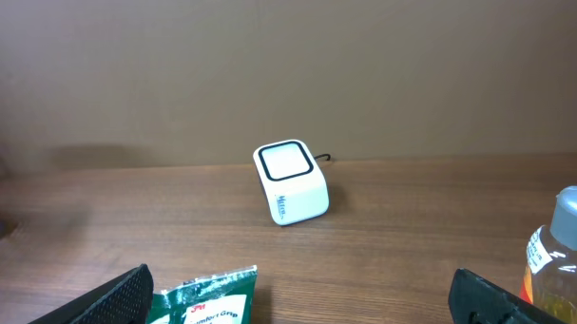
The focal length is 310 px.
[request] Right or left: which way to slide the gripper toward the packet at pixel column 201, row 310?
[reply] left
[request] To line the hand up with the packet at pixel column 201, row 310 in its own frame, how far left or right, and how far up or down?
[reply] 9.7 cm left, then 17.5 cm down
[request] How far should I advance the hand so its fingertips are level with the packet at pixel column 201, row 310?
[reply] ~14.1 cm
